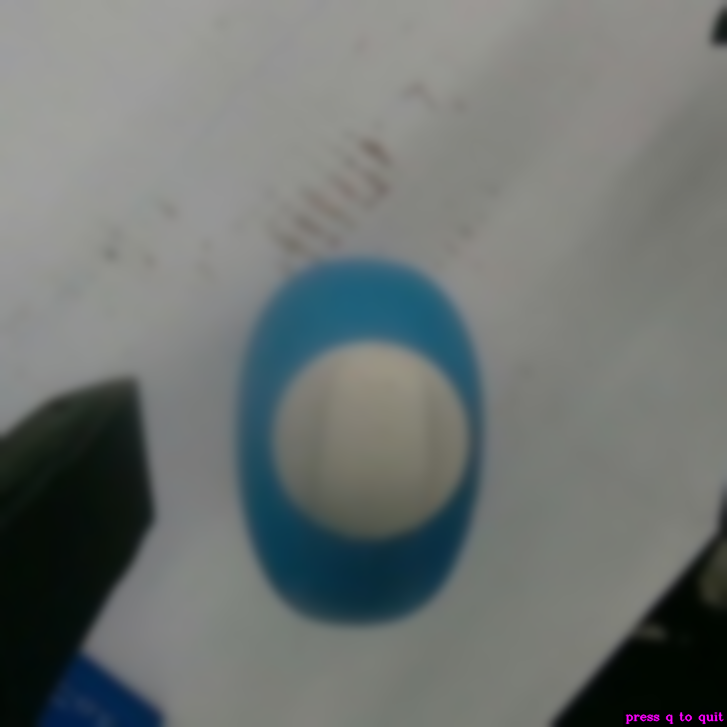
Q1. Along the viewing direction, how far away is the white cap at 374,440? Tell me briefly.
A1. The depth of the white cap at 374,440 is 10.2 centimeters.

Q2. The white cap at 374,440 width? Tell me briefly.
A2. For the white cap at 374,440, the width is 3.2 centimeters.

